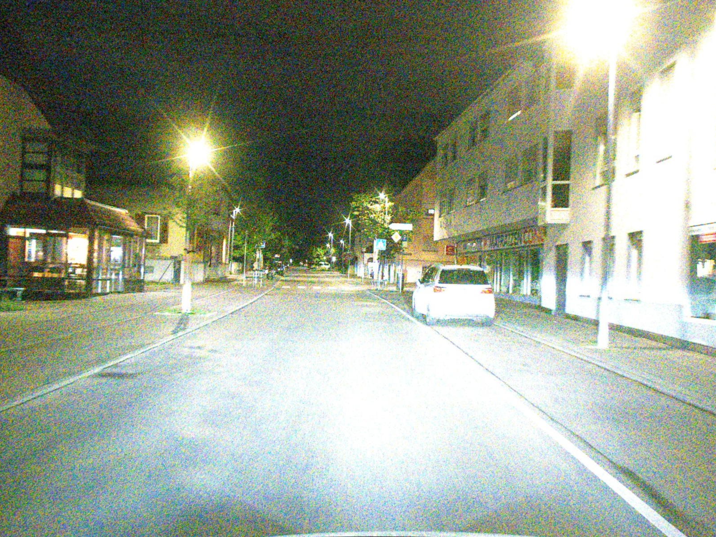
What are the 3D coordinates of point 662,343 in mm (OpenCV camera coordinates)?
(6141, 1452, 14443)

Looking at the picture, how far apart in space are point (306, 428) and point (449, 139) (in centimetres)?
3778

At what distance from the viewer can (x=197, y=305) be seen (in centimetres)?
2522

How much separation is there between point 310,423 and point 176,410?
1.64m

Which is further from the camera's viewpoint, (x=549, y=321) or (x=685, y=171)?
(x=549, y=321)

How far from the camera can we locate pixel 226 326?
18.1 meters

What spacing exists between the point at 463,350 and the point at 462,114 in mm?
27244

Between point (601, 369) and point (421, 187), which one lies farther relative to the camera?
point (421, 187)

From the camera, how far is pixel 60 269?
32.1 metres

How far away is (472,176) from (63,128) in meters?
19.5

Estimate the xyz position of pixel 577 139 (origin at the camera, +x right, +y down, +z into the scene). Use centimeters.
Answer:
(677, -380, 2215)

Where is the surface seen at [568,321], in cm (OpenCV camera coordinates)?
(601, 145, 2046)

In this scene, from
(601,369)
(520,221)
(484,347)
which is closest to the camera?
(601,369)

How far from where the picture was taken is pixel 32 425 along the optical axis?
23.0 feet

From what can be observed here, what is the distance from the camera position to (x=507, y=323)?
19.3 meters

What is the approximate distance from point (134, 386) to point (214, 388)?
1.02 meters

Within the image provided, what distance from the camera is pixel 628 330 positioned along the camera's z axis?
17.0 meters

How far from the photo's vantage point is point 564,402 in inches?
332

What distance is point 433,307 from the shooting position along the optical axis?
18716 millimetres

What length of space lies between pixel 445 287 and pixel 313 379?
9.19 meters

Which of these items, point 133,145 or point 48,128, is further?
point 133,145

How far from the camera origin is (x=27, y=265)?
2709cm

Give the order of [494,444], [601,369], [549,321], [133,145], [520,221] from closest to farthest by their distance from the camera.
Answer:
[494,444] → [601,369] → [549,321] → [520,221] → [133,145]
